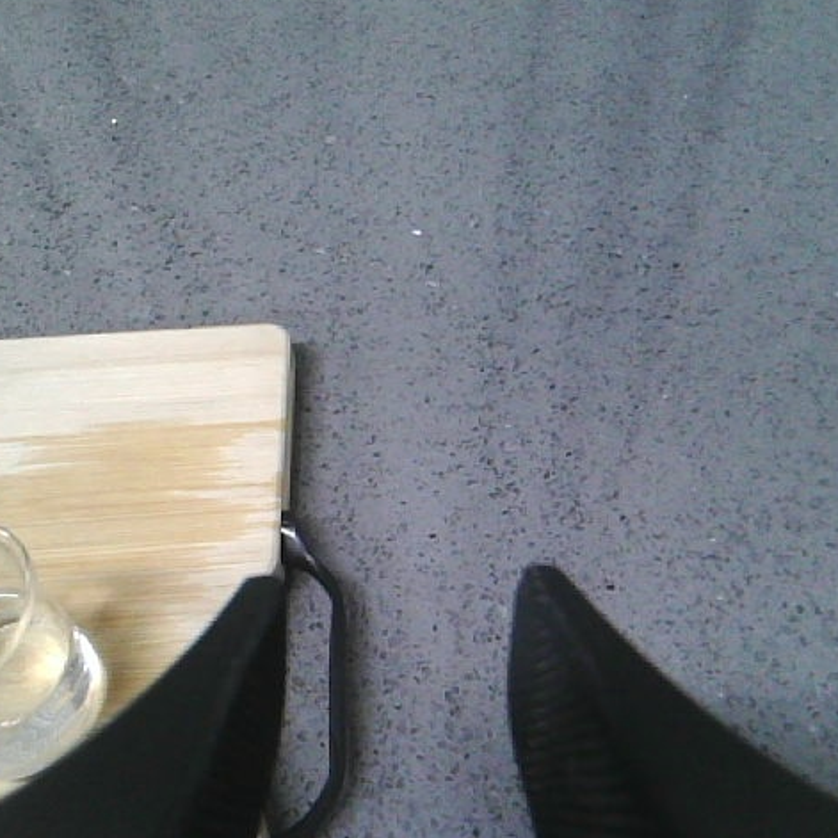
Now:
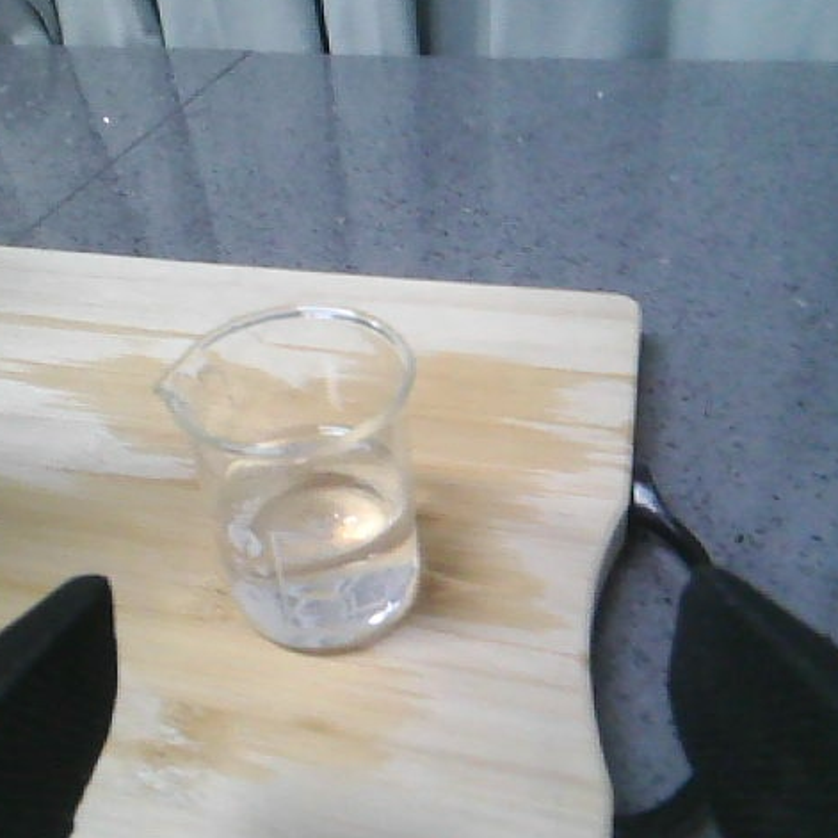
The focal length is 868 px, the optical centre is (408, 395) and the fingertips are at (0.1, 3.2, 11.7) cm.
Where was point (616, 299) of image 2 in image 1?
[268, 330]
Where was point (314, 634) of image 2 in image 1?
[35, 761]
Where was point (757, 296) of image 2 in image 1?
[398, 282]
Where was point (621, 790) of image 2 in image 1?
[284, 802]
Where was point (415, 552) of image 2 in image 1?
[100, 662]
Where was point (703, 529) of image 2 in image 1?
[348, 547]
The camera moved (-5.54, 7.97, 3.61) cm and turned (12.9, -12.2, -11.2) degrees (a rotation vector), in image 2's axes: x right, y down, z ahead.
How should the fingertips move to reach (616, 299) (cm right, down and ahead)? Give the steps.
In image 1: (268, 330)
Lens distortion: small
Corrected for the turn = (268, 330) rotated by (-12.9, 12.2, 11.2) degrees = (449, 518)
Shift in y = 518 − 299 = 219 px
Pixels from centre = 518 − 395 = 123 px
Depth = (focal length × move down − pixels from centre × move ahead) ÷ shift = (868 × 7.97 − 123 × 3.61) ÷ 219 = (6917.96 − 444.03) ÷ 219 = 6473.93 ÷ 219 = 29.6 cm
Right of the camera = (x − centre x) × depth ÷ focal length = (616 − 408) × 29.6 ÷ 868 = 7.1 cm
Down from the camera = (y − centre y) × depth ÷ focal length = (299 − 395) × 29.6 ÷ 868 = -3.3 cm
From the fingertips = (right, down, depth) − fingertips = (7.1, -3.3, 29.6) − (0.1, 3.2, 11.7) = (7.0, -6.5, 17.9) cm
Between the fingers? no
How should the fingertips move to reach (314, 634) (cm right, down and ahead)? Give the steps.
In image 1: (35, 761)
Lens distortion: small
Corrected for the turn = (35, 761) rotated by (-12.9, 12.2, 11.2) degrees = (124, 908)
Shift in y = 908 − 634 = 274 px
Pixels from centre = 908 − 395 = 513 px
Depth = (focal length × move down − pixels from centre × move ahead) ÷ shift = (868 × 7.97 − 513 × 3.61) ÷ 274 = (6917.96 − 1851.93) ÷ 274 = 5066.03 ÷ 274 = 18.5 cm
Right of the camera = (x − centre x) × depth ÷ focal length = (314 − 408) × 18.5 ÷ 868 = -2.0 cm
Down from the camera = (y − centre y) × depth ÷ focal length = (634 − 395) × 18.5 ÷ 868 = 5.1 cm
From the fingertips = (right, down, depth) − fingertips = (-2.0, 5.1, 18.5) − (0.1, 3.2, 11.7) = (-2.1, 1.9, 6.8) cm
Between the fingers? no
